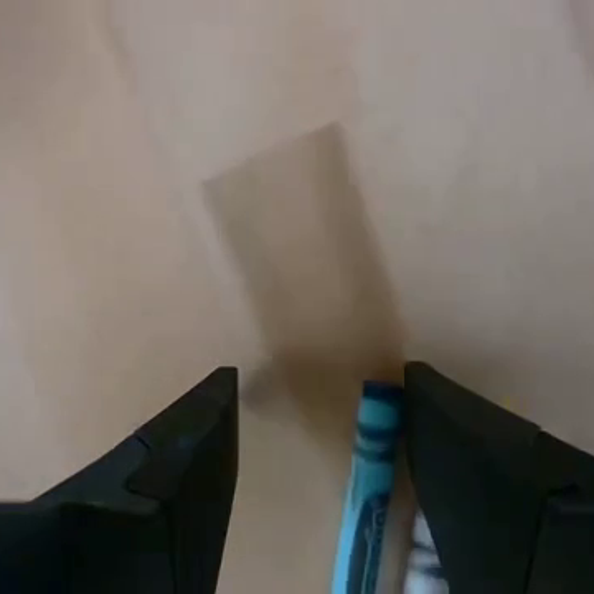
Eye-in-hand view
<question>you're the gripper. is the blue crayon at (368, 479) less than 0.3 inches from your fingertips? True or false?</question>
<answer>false</answer>
